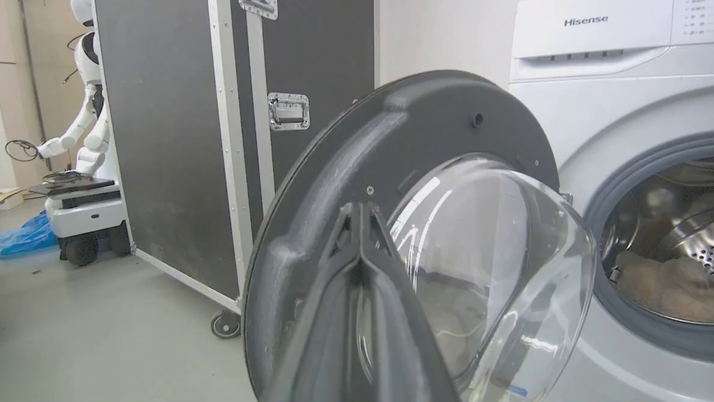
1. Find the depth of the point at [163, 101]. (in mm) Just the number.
893
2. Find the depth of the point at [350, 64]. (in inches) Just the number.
42
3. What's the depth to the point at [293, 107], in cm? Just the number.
87
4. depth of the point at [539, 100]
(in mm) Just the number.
507
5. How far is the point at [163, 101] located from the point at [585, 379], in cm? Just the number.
124
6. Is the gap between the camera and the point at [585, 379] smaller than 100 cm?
yes
